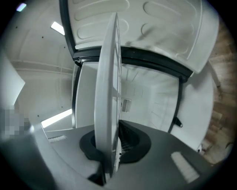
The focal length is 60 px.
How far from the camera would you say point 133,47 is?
0.119 meters

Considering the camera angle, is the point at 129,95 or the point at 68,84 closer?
the point at 129,95

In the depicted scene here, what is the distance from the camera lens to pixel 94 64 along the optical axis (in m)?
0.207

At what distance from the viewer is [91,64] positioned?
0.207 metres

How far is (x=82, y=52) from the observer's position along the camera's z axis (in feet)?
0.471

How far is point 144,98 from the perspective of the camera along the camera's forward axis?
1.218 ft

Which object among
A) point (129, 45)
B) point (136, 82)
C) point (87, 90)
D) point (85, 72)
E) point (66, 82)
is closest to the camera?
point (129, 45)

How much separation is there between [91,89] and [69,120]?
309.7cm

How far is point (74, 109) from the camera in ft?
0.685

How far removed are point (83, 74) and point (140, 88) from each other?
0.352 meters

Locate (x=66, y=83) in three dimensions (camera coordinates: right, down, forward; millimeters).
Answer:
(-2261, -444, 1928)

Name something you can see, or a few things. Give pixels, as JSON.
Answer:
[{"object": "shelf", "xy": [109, 74]}]

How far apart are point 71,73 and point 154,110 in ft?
9.942

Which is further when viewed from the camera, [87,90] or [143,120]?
[143,120]

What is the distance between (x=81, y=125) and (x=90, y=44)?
35.7cm

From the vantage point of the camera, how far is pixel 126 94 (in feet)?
1.249

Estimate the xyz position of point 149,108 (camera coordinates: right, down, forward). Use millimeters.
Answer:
(227, 106, 366)

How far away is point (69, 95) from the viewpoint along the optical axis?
215.8 cm
